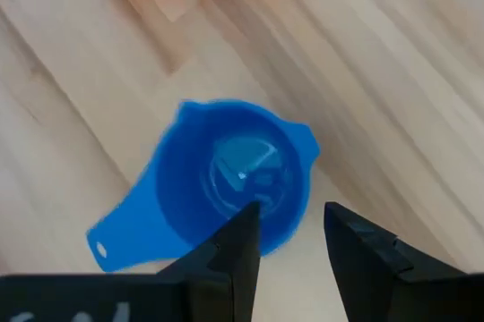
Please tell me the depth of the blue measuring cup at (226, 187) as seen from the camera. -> 185 mm
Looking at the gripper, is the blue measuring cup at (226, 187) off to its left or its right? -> Left
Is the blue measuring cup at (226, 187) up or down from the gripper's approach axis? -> Down
